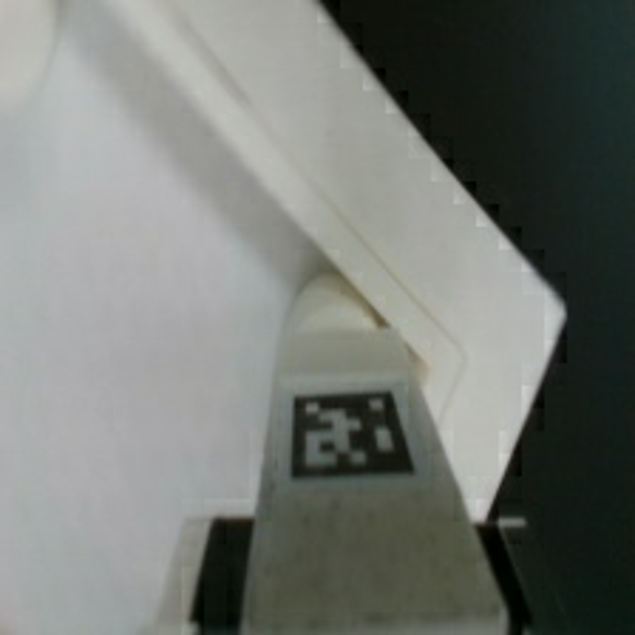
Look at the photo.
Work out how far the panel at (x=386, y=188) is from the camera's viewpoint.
Roughly 4.5 in.
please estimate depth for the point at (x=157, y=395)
Looks like 5.8 in.
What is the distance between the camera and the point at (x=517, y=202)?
The camera is 5.7 in from the point at (x=517, y=202).
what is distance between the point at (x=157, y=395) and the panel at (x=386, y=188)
Best guess: 3.3 in.
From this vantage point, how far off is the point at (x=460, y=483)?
Its depth is about 5.0 in.
